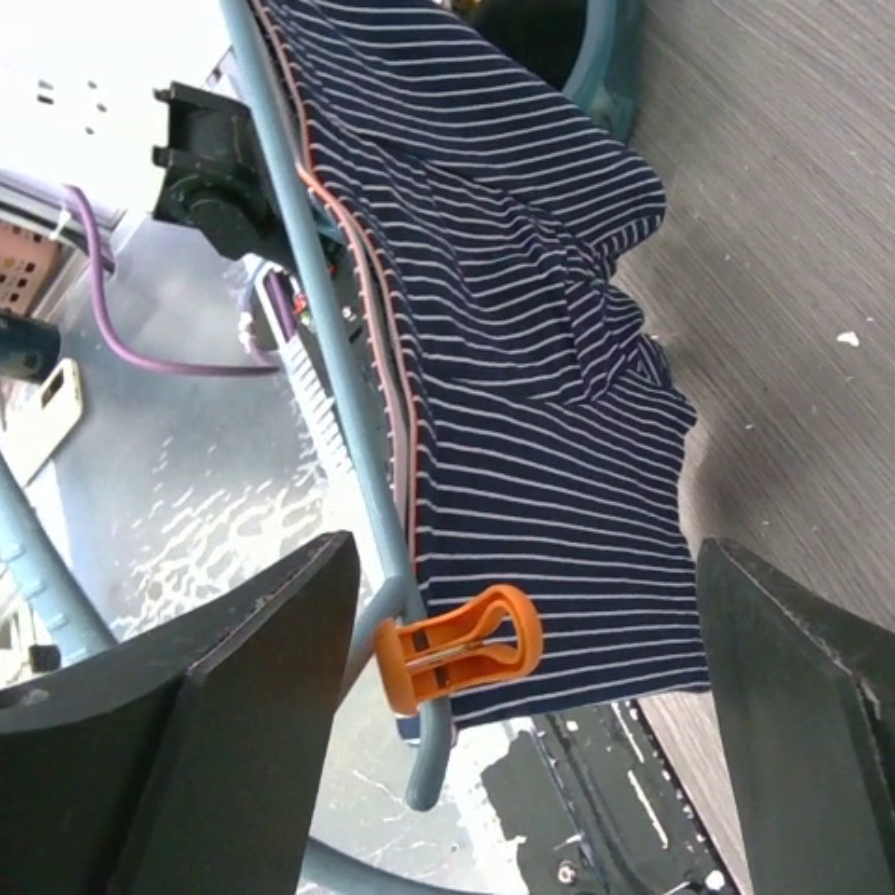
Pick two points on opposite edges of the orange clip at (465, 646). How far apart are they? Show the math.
True size ≈ 3.2 cm
Endpoints: (381, 674), (539, 622)
Size in the image = sqrt((539 - 381)^2 + (674 - 622)^2) = 166 px
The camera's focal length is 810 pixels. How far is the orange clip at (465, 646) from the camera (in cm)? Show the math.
Distance = focal length * true size / size in the image = 810 * 3.2 / 166 = 15.6 cm
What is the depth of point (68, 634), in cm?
12.0
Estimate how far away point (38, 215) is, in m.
0.842
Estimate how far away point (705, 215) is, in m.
0.446
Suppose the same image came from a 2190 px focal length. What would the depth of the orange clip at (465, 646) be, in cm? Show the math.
Distance = focal length * true size / size in the image = 2190 * 3.2 / 166 = 42.2 cm
